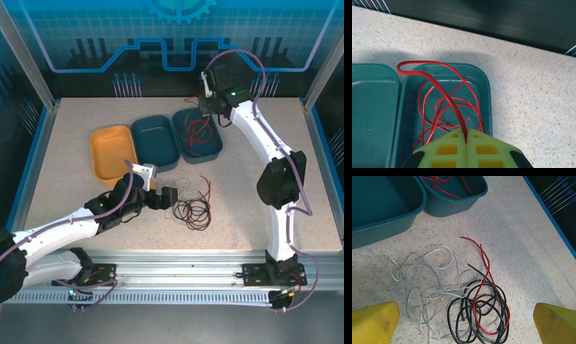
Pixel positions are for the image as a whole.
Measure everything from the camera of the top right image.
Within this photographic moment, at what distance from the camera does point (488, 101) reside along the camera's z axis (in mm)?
251

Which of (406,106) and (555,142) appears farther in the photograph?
(555,142)

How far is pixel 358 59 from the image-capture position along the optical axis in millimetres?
339

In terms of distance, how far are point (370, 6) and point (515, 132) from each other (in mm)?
501

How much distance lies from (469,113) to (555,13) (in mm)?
271

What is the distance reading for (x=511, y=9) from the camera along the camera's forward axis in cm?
28.8

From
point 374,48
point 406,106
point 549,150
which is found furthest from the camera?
point 374,48

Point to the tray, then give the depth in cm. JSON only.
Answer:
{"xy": [489, 105], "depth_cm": 24.9}

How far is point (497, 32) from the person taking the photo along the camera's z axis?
1.173ft

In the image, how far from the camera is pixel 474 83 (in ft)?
1.025

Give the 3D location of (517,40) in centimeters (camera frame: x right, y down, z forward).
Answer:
(14.4, -12.1, 36.9)

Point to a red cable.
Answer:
(443, 101)

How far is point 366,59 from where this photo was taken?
1.112 feet

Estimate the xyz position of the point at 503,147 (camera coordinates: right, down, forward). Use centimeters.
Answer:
(1.9, 3.0, 6.6)

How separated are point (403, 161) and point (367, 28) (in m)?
0.351

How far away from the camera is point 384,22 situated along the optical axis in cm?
37.4

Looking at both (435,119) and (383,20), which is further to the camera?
(383,20)

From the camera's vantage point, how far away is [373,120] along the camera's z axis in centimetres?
29.3

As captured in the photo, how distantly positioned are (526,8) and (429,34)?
0.239m
